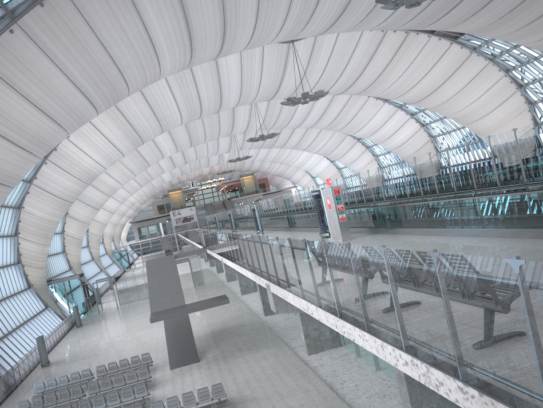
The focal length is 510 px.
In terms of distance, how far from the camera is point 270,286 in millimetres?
11635

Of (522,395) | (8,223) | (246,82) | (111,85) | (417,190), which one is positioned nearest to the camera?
(522,395)

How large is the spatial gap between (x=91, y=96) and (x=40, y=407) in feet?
49.4

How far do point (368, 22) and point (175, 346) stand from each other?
2329cm

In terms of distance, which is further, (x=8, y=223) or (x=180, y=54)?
(x=8, y=223)

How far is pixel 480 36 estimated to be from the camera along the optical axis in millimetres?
42999

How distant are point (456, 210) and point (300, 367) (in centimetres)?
1110

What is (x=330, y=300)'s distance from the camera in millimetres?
7107

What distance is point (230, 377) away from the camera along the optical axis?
2114 cm

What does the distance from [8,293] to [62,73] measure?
20.7 metres

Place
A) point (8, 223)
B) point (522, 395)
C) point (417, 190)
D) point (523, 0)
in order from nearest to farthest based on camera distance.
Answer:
point (522, 395), point (417, 190), point (523, 0), point (8, 223)

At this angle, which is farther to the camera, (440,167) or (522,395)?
(440,167)

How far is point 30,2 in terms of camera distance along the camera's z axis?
20360mm

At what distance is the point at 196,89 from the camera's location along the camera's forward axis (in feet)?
140

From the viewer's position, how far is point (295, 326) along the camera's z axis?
1084 inches

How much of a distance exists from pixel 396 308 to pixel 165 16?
22928 millimetres

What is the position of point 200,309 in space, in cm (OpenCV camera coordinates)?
(-319, 474, 2276)

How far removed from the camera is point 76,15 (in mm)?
21954

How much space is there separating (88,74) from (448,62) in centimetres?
3421

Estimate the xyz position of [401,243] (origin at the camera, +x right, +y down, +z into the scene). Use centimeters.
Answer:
(333, 102, 1295)

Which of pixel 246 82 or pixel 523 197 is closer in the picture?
pixel 523 197

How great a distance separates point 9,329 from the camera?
3365cm

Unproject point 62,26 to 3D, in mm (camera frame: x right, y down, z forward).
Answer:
(-9062, -7663, 21968)
